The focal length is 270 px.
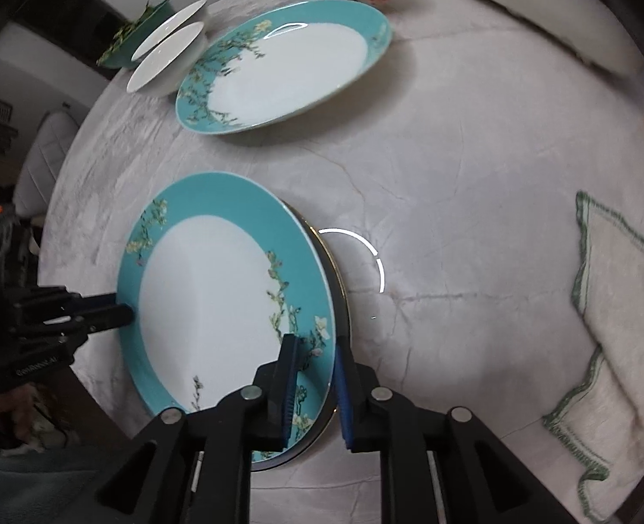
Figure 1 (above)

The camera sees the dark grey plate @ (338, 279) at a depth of 14.4 cm.
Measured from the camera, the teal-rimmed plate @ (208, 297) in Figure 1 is 16.5 cm away.
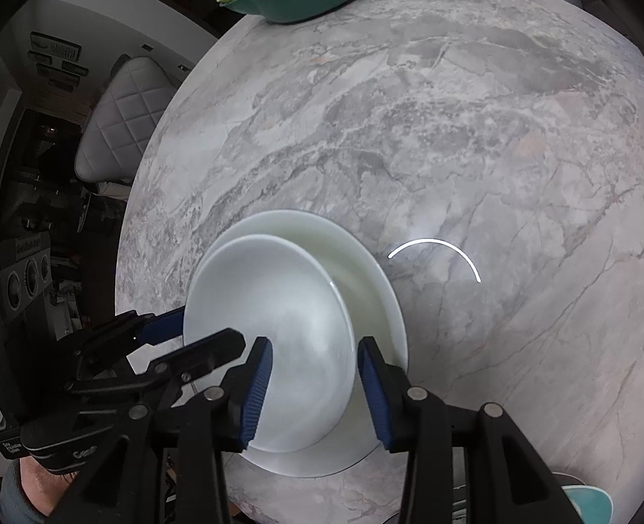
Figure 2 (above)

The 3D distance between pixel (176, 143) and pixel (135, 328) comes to 34.2 cm.
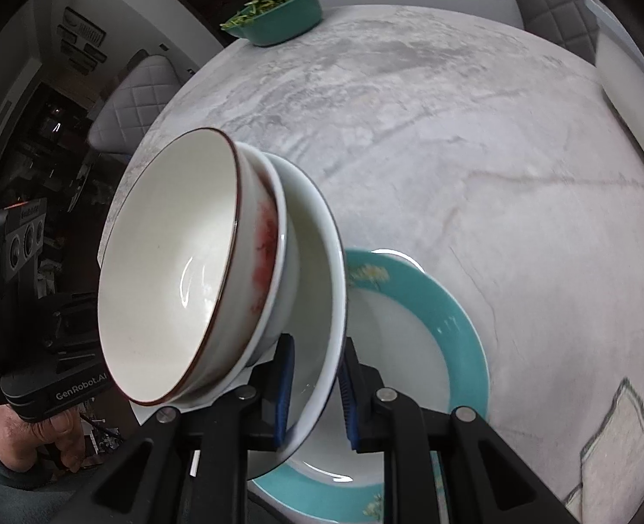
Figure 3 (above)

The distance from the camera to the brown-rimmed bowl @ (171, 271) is 16.1 cm.
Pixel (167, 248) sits 16.3 cm from the camera.
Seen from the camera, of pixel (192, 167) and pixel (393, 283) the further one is pixel (393, 283).
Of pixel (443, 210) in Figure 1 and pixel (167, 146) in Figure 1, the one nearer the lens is pixel (443, 210) in Figure 1.
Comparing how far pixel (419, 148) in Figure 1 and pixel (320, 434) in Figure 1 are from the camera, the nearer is pixel (320, 434) in Figure 1.
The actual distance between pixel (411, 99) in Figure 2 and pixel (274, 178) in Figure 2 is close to 13.9 cm.
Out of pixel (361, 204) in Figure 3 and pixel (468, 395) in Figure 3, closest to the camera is pixel (468, 395) in Figure 3.
